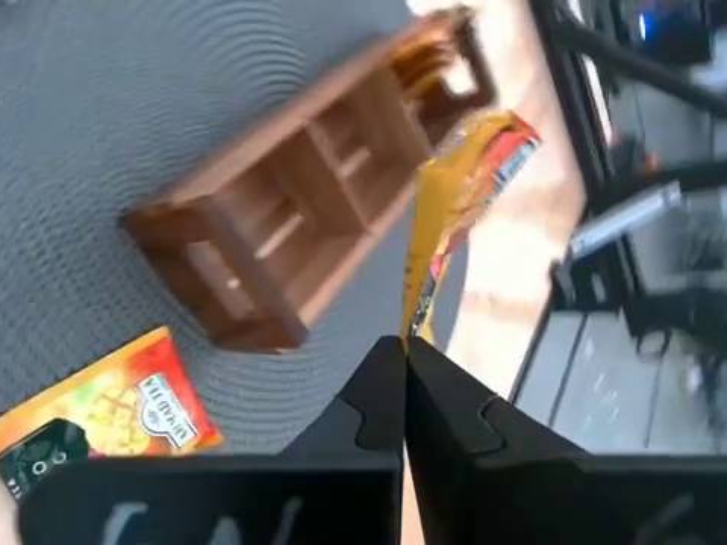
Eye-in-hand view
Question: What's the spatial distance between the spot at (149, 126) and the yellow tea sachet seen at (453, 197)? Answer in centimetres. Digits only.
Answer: 17.3

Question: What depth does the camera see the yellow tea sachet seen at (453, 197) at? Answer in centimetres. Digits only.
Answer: 10.2

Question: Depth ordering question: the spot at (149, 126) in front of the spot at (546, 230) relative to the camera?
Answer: yes

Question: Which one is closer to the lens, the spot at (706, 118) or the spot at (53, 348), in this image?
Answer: spot at (53, 348)

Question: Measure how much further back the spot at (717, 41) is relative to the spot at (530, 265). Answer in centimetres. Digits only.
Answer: 278.3

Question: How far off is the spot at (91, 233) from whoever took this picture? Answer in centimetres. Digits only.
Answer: 19.9

